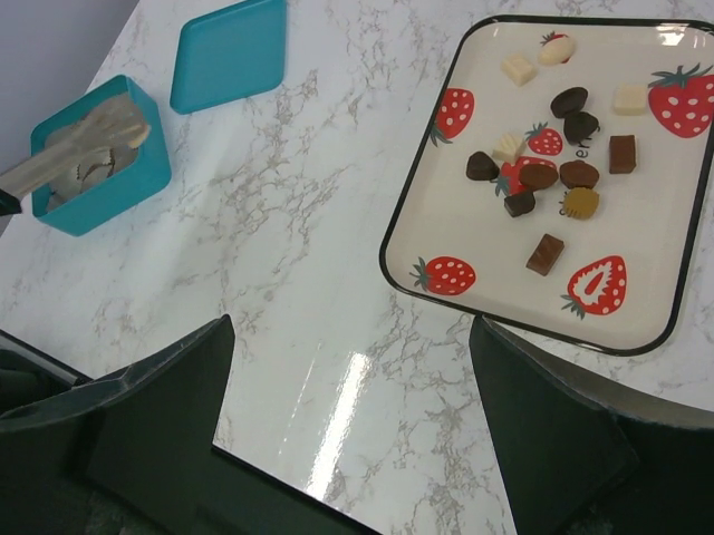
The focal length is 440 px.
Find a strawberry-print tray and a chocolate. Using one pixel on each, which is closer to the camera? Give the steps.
Strawberry-print tray: at (454, 251), depth ≈ 44.4 cm
Chocolate: at (549, 250), depth ≈ 40.1 cm
Comparison: 40.1 < 44.4
Closer to the camera: chocolate
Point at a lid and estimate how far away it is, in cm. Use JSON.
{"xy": [231, 47], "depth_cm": 66.1}
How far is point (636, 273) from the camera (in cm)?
38.4
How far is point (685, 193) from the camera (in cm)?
39.3
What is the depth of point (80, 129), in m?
0.41
